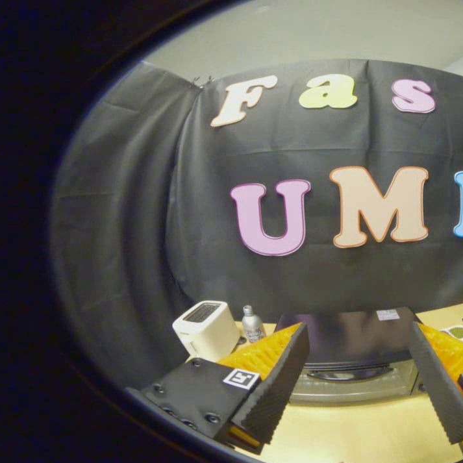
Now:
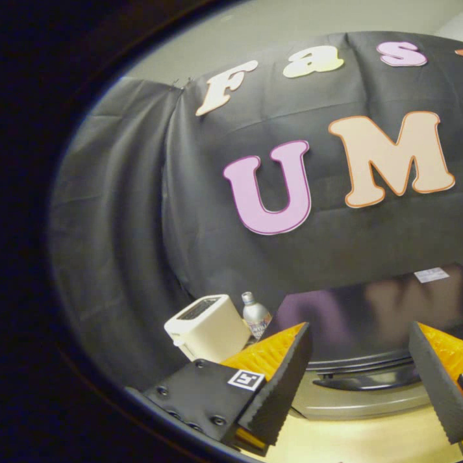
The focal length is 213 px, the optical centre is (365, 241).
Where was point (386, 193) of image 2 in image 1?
[367, 238]
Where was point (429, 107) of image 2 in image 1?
[422, 162]
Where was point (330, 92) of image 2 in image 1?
[339, 134]
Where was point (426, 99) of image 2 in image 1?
[421, 153]
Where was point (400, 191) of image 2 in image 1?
[379, 238]
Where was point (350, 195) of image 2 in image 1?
[338, 237]
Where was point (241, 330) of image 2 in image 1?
[235, 333]
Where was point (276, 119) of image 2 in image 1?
[286, 152]
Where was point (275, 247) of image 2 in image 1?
[269, 265]
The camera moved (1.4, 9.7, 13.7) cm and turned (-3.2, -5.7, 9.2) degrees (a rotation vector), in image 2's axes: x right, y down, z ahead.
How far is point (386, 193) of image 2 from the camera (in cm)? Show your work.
In image 1: (367, 238)
Lens distortion: too large to triangulate
Depth ≈ 60.9 cm
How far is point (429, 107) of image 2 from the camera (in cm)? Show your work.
In image 1: (422, 162)
Lens distortion: too large to triangulate
Depth ≈ 56.6 cm
